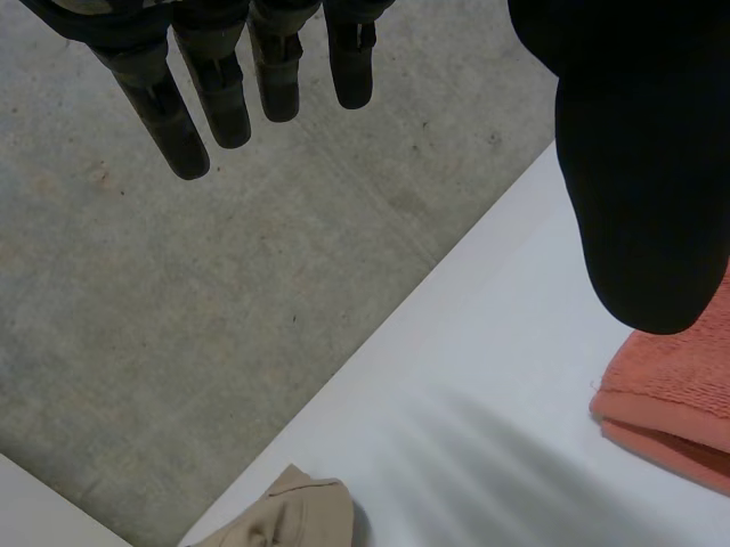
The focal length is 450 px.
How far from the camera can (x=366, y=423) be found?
46.6 cm

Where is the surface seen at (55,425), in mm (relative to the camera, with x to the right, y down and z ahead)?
(-393, 188, 561)

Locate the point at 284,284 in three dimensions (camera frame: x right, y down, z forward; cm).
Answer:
(-11.5, 1.0, 63.3)

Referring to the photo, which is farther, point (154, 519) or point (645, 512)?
point (154, 519)

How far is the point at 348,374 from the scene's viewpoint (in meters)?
0.618

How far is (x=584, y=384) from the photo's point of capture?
11.58 inches

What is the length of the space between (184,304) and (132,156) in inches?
7.93

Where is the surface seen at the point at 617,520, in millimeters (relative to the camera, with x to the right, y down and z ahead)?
(123, 119, 218)

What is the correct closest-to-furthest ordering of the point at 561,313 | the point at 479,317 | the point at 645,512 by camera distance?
the point at 645,512 → the point at 561,313 → the point at 479,317

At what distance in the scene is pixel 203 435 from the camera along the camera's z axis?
0.612 m

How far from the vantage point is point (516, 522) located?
0.255m

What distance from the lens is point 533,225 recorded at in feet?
1.760

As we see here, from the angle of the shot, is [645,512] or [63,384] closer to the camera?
[645,512]

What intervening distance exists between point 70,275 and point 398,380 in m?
0.428

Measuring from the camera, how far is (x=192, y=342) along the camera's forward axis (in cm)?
60.2

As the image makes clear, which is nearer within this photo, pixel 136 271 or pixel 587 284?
pixel 587 284

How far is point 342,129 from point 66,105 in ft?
1.146

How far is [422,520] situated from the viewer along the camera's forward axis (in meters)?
0.304

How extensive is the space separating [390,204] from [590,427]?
0.462 meters

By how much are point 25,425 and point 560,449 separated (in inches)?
24.24

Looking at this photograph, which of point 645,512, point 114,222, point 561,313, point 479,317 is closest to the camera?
point 645,512

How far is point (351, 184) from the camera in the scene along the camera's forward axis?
65.3cm

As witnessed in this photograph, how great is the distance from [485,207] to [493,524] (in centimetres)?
53.4
